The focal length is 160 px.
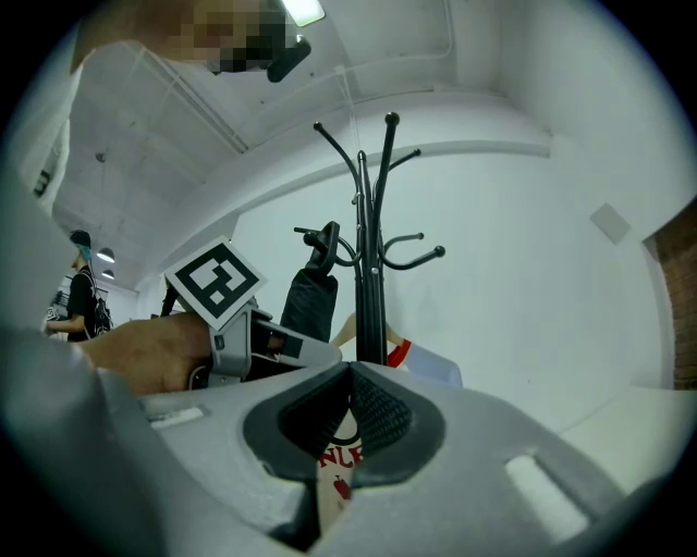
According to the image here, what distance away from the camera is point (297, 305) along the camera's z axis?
0.21 m

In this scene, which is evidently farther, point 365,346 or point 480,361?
point 480,361

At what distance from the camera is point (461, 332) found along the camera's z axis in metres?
0.48

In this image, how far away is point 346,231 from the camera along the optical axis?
77.8cm

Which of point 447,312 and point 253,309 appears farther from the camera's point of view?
point 447,312

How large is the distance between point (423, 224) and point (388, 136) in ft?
1.74

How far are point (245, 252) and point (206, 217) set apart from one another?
1.24 metres

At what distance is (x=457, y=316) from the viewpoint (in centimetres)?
50.6

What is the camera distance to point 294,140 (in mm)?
1358

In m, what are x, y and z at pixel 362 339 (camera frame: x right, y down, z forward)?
(0.022, 0.107, 0.270)

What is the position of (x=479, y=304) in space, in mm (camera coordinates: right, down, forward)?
(463, 94, 490)

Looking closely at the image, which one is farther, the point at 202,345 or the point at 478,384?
the point at 478,384

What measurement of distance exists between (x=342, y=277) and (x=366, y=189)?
1.268 feet

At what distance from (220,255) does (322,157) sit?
4.173 ft

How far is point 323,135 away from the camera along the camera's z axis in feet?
1.12

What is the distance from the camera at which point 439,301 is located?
54.3 centimetres

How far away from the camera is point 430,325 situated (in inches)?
20.76
